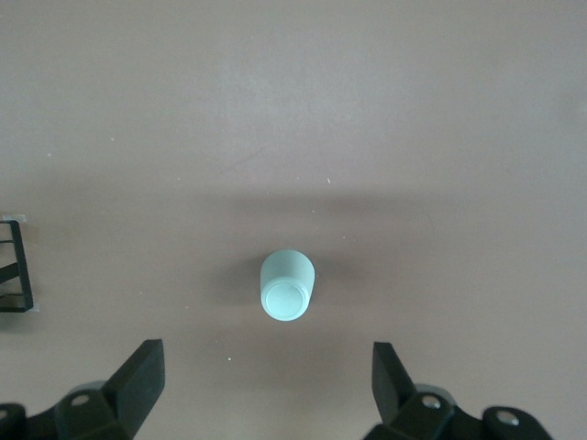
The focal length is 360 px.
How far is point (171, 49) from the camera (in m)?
0.436
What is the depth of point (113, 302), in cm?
50.8
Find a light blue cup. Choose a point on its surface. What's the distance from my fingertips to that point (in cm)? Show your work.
Where the fingertips would meet: pixel (272, 350), depth: about 16.4 cm
Light blue cup: pixel (288, 274), depth: about 41.5 cm
Ahead = object depth - fingertip depth = 41.5 - 16.4 = 25.1 cm
Right of the fingertips: about 0.2 cm
Down from the fingertips: about 0.2 cm
Total distance = sqrt(ahead^2 + right^2 + down^2) = sqrt(25.1^2 + 0.2^2 + 0.2^2) = 25.1 cm
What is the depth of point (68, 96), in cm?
44.9
